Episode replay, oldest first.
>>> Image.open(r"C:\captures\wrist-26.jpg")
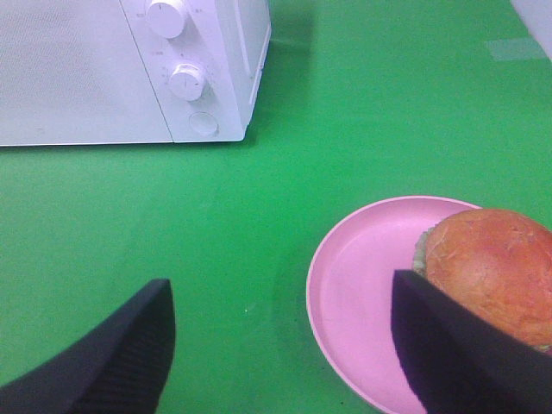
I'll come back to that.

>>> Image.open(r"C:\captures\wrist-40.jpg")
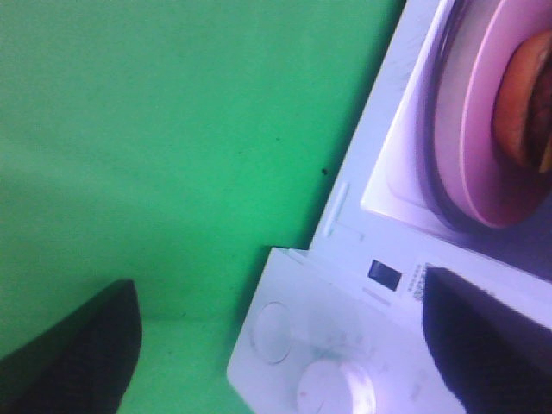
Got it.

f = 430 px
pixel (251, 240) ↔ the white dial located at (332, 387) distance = 0.115 meters
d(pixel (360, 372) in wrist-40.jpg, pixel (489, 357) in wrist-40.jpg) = 0.140 meters
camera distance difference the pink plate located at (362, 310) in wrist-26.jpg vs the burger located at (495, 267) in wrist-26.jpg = 0.097 meters
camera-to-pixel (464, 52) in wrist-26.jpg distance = 0.637 meters
